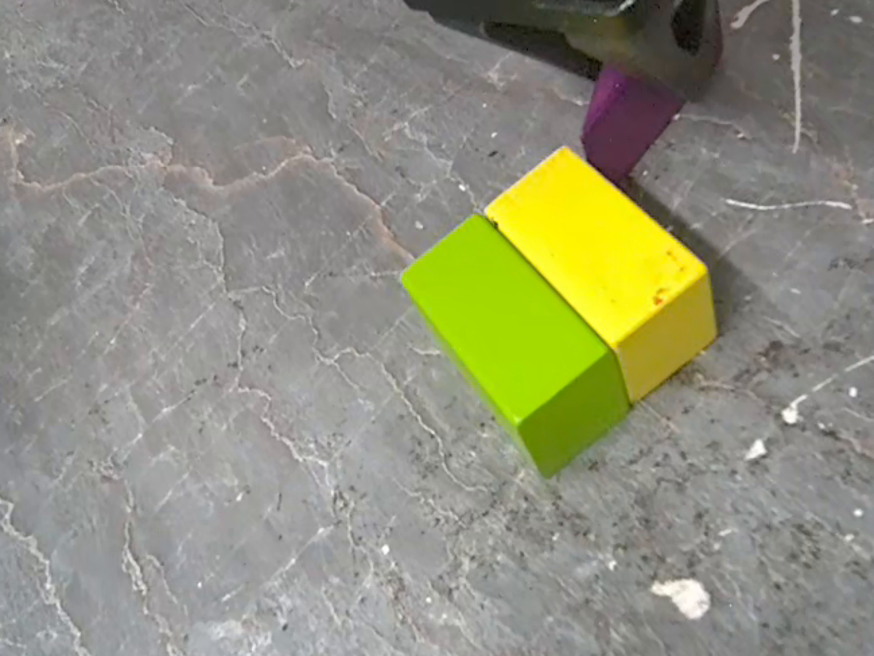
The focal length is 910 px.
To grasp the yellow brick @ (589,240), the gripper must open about 29 mm.
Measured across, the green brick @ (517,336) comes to 30 mm.
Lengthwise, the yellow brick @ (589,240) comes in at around 64 mm.
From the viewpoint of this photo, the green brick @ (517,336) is 228 mm away.
